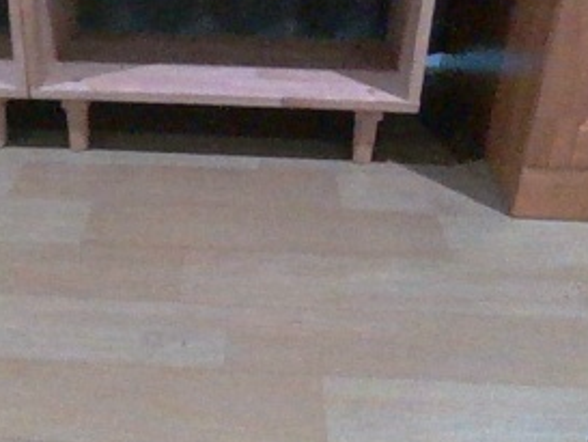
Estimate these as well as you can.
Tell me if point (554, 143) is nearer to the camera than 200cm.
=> Yep
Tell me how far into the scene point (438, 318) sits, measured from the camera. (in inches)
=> Approx. 40.1in
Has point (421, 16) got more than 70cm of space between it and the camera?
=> Yep
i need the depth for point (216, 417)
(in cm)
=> Approx. 84.6cm
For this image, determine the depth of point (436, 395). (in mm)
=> Approx. 904mm
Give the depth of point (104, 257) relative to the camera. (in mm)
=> Approx. 1068mm
